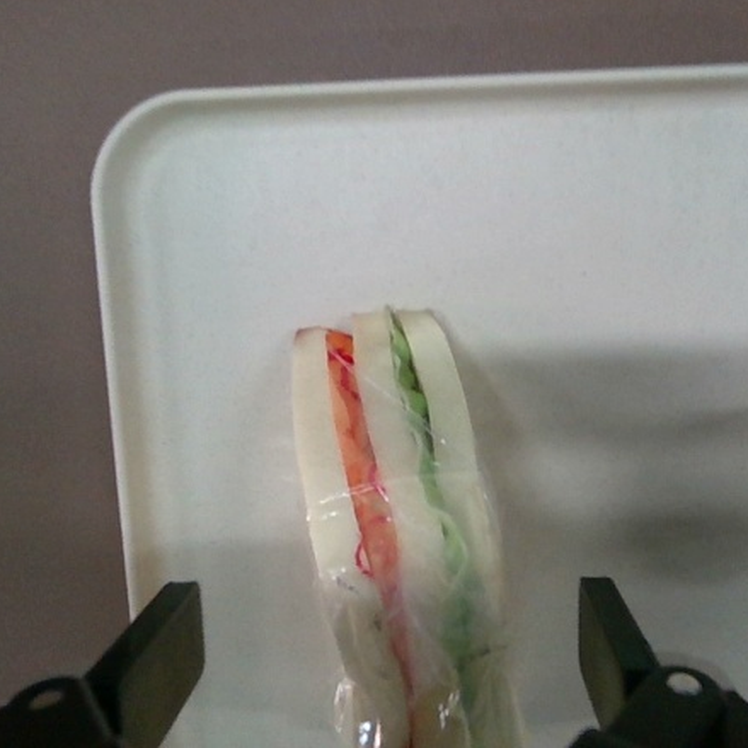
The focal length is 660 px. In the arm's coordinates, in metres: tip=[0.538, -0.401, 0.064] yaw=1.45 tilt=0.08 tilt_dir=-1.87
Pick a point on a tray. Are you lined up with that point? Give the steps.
Tray: at (651, 237)
Going straight down, the gripper lands at: (385, 560)
Gap right in the image ≈ 0.077 m
Gap up in the image ≈ 0.079 m
Image right, in the arm's axes = (cos(yaw), sin(yaw)) = (cos(1.45), sin(1.45)) = (0.121, 0.993)
Image up, in the arm's axes = (-sin(yaw), cos(yaw)) = (-0.993, 0.121)
Move = gap right · image right + gap up · image up = 0.077 · (0.121, 0.993) + 0.079 · (-0.993, 0.121) = (-0.069, 0.086) m
Target = tip + move = (0.538, -0.401) + (-0.069, 0.086) = (0.469, -0.315) m
Distance to move = √((-0.069)² + 0.086²) = 0.110 m
Lined up (within 0.02 m)? 0.110 ≥ 0.02, so no
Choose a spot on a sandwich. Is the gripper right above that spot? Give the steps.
Sandwich: at (394, 527)
Going straight down, the gripper lands at: (385, 560)
Gap right in the image ≈ 0.002 m
Gap up in the image ≈ 0.007 m
Image right, in the arm's axes = (cos(yaw), sin(yaw)) = (cos(1.45), sin(1.45)) = (0.121, 0.993)
Image up, in the arm's axes = (-sin(yaw), cos(yaw)) = (-0.993, 0.121)
Move = gap right · image right + gap up · image up = 0.002 · (0.121, 0.993) + 0.007 · (-0.993, 0.121) = (-0.007, 0.003) m
Target = tip + move = (0.538, -0.401) + (-0.007, 0.003) = (0.531, -0.398) m
Distance to move = √((-0.007)² + 0.003²) = 0.008 m
Lined up (within 0.02 m)? 0.008 < 0.02, so yes
